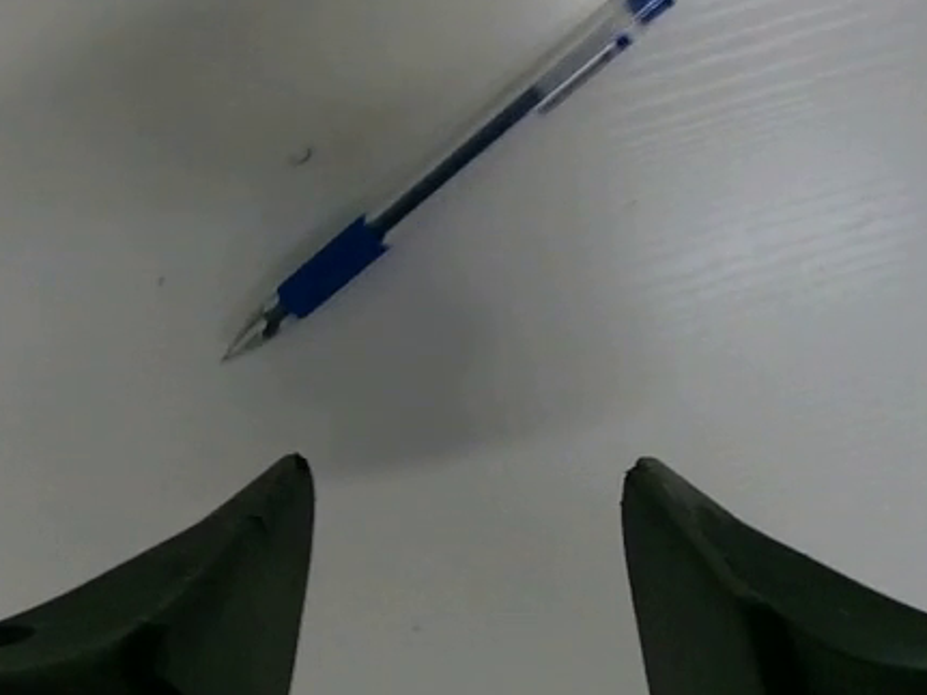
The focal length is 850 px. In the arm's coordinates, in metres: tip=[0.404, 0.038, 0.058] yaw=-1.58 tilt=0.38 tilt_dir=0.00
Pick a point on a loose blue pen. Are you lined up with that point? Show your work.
Loose blue pen: at (437, 177)
Going straight down, the gripper lands at: (471, 295)
Error right in the picture ≈ -0.008 m
Error up in the picture ≈ 0.032 m
Picture right, in the arm's axes = (cos(yaw), sin(yaw)) = (cos(-1.58), sin(-1.58)) = (-0.009, -1.000)
Picture up, in the arm's axes = (-sin(yaw), cos(yaw)) = (1.000, -0.009)
Move = error right · picture right + error up · picture up = -0.008 · (-0.009, -1.000) + 0.032 · (1.000, -0.009) = (0.032, 0.008) m
New position = tip + move = (0.404, 0.038) + (0.032, 0.008) = (0.436, 0.046) m
Length of the move = √(0.032² + 0.008²) = 0.033 m
Lined up (within 0.02 m)? 0.033 ≥ 0.02, so no
